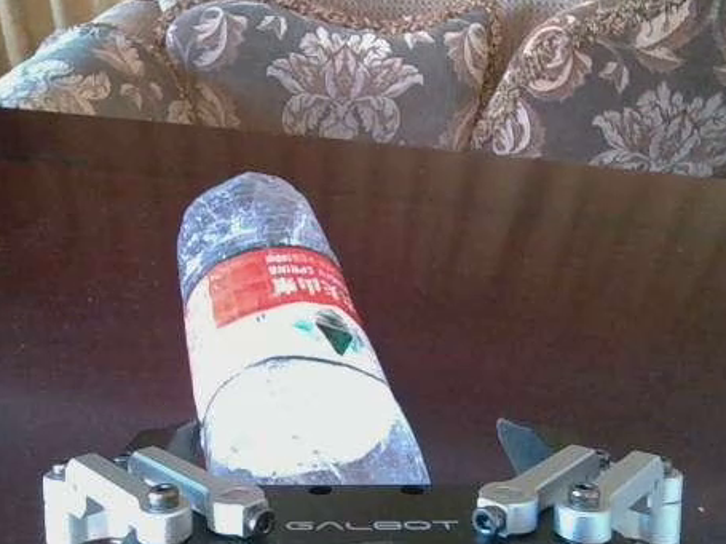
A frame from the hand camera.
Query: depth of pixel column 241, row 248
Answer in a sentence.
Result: That's 22.7 cm.
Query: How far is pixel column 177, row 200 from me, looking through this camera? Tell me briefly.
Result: About 36.2 cm from the camera.
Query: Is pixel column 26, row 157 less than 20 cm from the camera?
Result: nope
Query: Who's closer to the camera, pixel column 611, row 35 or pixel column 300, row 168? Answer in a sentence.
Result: The nearer one is pixel column 300, row 168.
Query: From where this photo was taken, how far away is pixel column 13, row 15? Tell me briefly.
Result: Depth: 207.0 cm.
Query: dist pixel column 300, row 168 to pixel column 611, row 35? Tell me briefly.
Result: Close to 105.4 cm.
